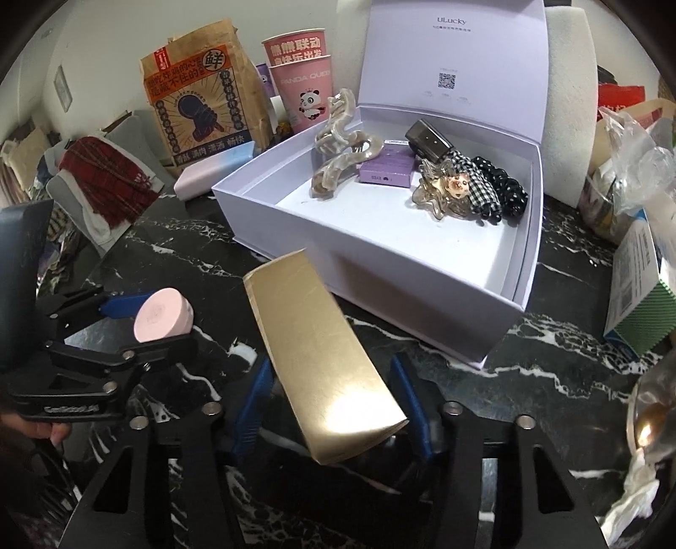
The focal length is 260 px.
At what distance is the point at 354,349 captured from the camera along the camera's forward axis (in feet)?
0.326

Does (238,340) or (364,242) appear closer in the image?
(364,242)

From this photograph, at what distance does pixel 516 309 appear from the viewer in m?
0.084

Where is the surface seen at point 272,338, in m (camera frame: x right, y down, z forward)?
(-0.026, 0.021, 0.107)

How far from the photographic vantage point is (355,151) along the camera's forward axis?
0.235 meters

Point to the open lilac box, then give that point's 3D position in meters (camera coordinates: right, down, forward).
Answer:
(423,270), at (0.038, -0.007, 0.107)

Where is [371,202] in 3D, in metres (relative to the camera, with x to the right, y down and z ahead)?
(0.035, -0.079, 0.227)

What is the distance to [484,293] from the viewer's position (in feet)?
0.298

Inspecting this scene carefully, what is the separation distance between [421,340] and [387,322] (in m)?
0.024

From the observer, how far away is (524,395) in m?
0.111

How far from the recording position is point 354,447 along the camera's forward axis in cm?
7.7

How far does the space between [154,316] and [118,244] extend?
0.255 meters

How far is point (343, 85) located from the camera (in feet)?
0.941

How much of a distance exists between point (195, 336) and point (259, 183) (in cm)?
14.5

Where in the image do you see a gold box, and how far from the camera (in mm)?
(321, 355), 99 mm

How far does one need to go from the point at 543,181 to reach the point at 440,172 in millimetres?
136

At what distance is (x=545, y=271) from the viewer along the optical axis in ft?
0.513

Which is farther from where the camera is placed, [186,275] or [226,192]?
[186,275]

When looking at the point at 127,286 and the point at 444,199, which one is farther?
the point at 127,286
